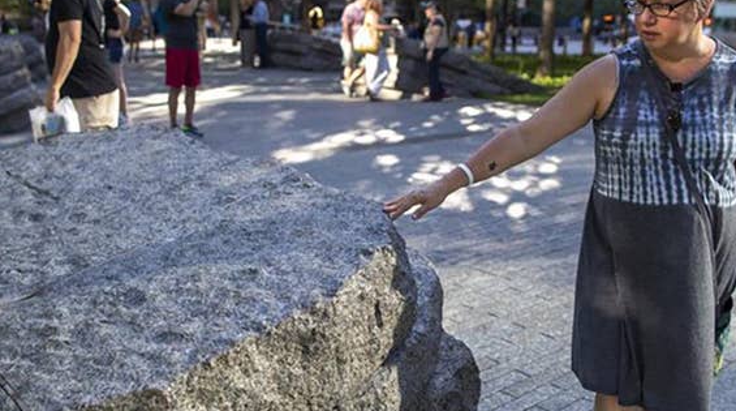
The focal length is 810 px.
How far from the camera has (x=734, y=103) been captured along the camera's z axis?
2375mm

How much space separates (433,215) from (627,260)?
4.35 meters

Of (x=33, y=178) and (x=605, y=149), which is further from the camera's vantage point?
(x=33, y=178)

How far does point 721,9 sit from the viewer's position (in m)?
79.9

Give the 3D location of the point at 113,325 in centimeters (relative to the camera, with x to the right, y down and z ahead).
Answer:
(-64, 30, 202)

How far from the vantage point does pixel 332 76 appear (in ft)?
65.7

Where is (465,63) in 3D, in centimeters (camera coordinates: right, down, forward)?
(183, -266, 1523)

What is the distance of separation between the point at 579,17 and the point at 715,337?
67342mm

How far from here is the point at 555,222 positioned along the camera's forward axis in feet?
21.8

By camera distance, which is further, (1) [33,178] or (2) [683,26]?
(1) [33,178]

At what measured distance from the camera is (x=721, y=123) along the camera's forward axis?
235 cm

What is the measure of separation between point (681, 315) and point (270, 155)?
6756 mm

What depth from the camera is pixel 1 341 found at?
1972 millimetres

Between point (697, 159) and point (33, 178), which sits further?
point (33, 178)

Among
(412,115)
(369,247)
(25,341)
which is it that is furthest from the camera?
(412,115)

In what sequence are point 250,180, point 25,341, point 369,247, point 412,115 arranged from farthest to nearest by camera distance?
point 412,115 > point 250,180 > point 369,247 > point 25,341

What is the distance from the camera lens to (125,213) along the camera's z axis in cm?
289

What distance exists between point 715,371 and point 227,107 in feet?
35.7

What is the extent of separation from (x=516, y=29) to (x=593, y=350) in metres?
41.2

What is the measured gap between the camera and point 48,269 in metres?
2.46

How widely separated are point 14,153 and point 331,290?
6.93 ft

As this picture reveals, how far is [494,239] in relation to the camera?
6134 millimetres

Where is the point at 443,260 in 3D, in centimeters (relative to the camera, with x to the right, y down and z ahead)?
(52, 38, 563)
